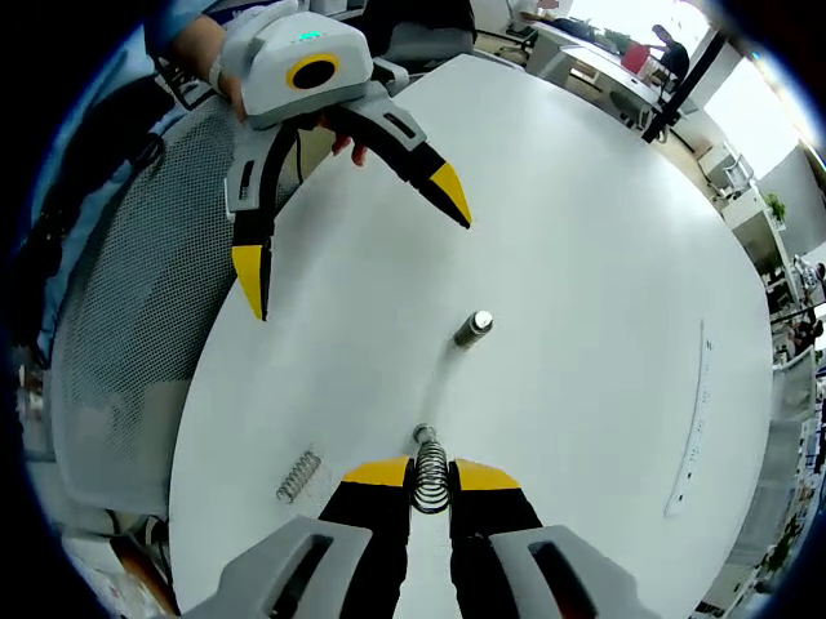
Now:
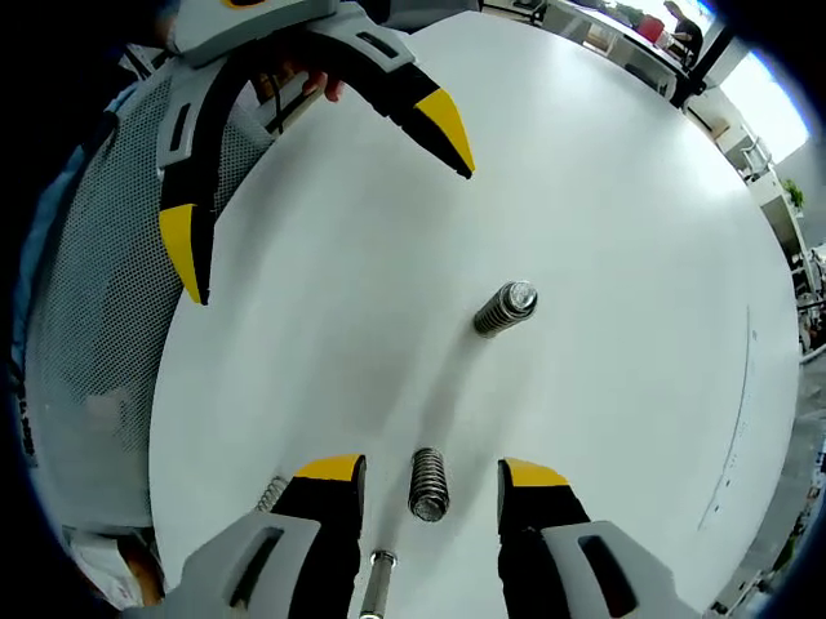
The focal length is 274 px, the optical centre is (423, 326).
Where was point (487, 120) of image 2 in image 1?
[473, 179]
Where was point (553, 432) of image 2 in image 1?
[514, 423]
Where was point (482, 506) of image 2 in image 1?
hidden
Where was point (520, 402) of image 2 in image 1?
[488, 399]
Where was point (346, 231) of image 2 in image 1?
[362, 269]
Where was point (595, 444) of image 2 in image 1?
[551, 435]
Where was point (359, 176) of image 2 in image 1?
[372, 225]
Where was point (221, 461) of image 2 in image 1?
[248, 446]
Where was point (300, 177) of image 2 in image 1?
[324, 221]
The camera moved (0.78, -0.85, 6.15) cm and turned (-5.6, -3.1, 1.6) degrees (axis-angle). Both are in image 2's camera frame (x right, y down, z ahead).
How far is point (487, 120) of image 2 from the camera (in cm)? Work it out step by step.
Match in image 1: (473, 179)
Lens distortion: too large to triangulate
Depth by eye ≈ 18.5 cm
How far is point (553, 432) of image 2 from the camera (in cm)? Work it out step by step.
Match in image 1: (514, 423)
Lens distortion: too large to triangulate
Depth by eye ≈ 14.7 cm
